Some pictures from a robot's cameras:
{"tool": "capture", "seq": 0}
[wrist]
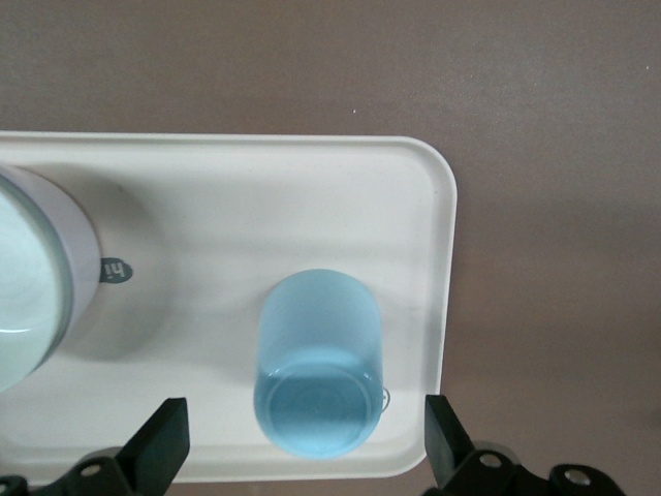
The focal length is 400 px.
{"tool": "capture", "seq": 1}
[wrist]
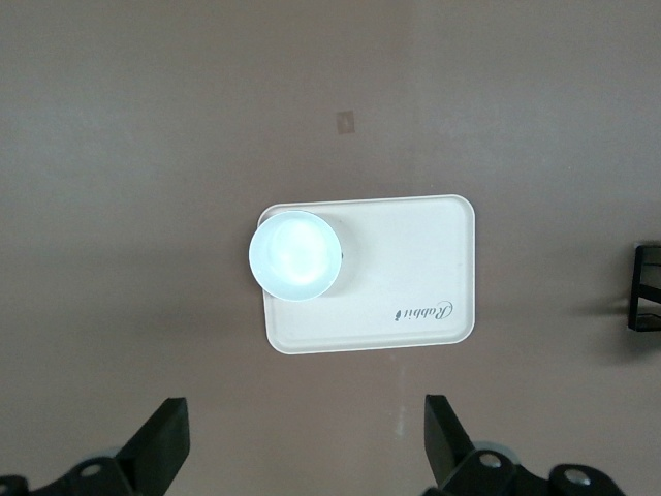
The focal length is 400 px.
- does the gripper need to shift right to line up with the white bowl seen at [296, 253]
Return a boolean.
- false
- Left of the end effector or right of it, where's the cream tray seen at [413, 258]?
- The cream tray seen at [413, 258]? right.
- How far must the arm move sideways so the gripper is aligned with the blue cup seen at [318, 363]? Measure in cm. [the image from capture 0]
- Around 0.4cm to the right.
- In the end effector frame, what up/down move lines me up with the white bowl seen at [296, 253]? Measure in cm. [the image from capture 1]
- Move 2.7cm up.
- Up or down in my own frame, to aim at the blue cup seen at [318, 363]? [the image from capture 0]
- Up in the wrist-cam view.
